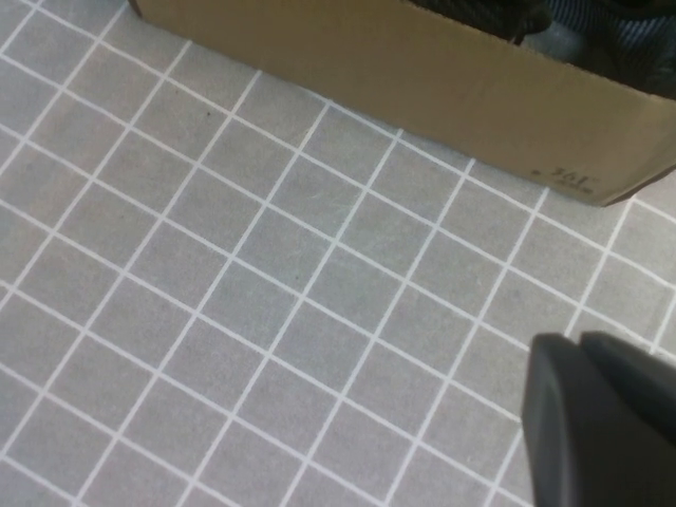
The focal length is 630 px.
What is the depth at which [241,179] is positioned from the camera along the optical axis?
38.5 cm

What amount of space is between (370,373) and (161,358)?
118 millimetres

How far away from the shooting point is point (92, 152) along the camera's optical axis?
0.38 meters

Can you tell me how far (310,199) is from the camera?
1.259ft

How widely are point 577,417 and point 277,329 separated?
29.6 centimetres

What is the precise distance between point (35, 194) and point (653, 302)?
36.9cm

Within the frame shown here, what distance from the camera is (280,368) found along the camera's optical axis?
35.8cm

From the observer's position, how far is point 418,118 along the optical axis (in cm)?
37.4

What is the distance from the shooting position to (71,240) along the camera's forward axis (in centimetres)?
37.0

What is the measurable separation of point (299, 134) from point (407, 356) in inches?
5.92

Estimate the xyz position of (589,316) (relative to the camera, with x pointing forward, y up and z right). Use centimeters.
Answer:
(37.5, -3.2, 15.3)

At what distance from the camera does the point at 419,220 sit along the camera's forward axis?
384 millimetres

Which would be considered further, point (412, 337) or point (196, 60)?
point (196, 60)

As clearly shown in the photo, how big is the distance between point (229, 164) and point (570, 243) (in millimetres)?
212

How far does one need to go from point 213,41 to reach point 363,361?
215 mm

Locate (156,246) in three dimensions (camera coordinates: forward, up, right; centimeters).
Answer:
(37.2, 0.9, -10.0)

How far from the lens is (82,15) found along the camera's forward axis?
0.41m

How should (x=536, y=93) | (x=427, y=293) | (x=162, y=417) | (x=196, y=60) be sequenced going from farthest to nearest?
(x=196, y=60) → (x=427, y=293) → (x=162, y=417) → (x=536, y=93)

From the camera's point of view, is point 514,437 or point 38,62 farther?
point 38,62

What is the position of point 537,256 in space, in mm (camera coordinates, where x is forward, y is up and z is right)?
(382, 3, 125)

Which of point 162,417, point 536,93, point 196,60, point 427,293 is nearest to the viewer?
point 536,93

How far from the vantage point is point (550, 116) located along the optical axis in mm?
313

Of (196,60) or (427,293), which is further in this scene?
(196,60)
